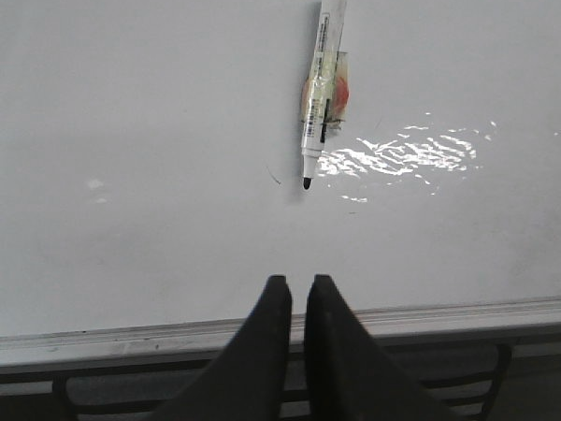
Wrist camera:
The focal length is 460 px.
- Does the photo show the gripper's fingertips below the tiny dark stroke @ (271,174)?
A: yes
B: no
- A
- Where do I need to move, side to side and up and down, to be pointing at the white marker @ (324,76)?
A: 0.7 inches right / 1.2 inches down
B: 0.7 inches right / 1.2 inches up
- B
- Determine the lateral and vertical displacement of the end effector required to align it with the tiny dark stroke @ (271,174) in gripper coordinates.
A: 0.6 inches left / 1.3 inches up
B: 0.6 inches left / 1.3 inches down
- B
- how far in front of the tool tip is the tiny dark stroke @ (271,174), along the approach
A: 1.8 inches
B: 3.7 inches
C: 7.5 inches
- C
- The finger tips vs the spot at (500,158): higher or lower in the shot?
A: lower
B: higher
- A
